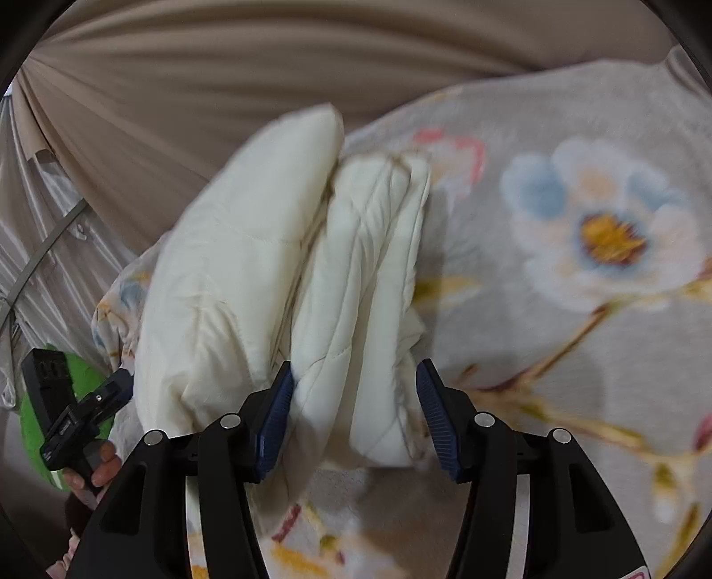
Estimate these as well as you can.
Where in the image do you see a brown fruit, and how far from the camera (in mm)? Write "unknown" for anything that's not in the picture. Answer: unknown
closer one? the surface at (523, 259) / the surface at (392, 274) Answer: surface at (392, 274)
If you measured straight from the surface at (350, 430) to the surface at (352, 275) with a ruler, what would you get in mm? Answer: 67
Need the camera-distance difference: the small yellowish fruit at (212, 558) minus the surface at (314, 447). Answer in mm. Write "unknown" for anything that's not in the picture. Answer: unknown
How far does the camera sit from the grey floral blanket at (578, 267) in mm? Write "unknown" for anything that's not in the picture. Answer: 122
